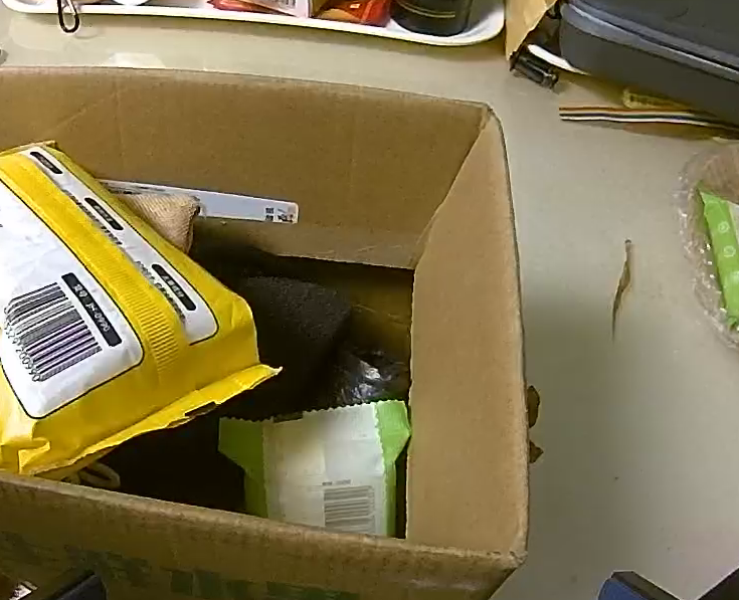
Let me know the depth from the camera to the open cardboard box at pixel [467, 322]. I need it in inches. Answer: That's 9.3 in.
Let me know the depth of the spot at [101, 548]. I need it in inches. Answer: That's 6.9 in.
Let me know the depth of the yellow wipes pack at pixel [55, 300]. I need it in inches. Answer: That's 7.6 in.
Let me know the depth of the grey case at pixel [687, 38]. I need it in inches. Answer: That's 19.2 in.
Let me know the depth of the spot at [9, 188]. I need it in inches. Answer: That's 8.9 in.
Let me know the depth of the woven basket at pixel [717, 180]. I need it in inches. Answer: That's 19.2 in.
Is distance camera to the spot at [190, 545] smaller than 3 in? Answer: no
